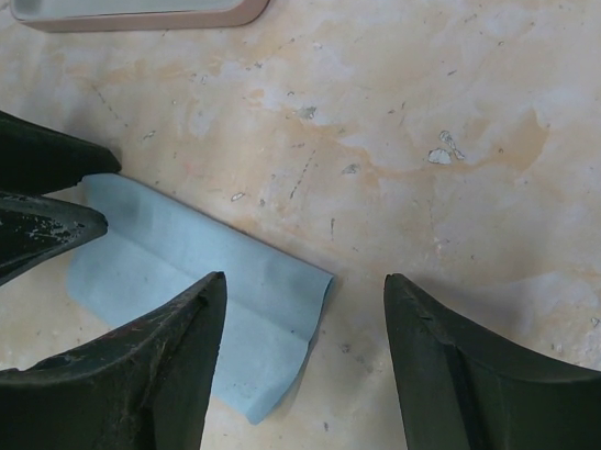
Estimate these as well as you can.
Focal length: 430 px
distance from camera to the surface at <287, 398> = 17.1 cm.
lens-to-surface at <280, 120> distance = 18.1 cm.
the surface at <62, 294> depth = 23.0 cm.
the surface at <64, 115> compared to the surface at <369, 284>, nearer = The surface at <369, 284>.
viewer distance to the surface at <525, 417> = 5.2 cm.
the surface at <463, 80> z-depth = 15.1 cm.
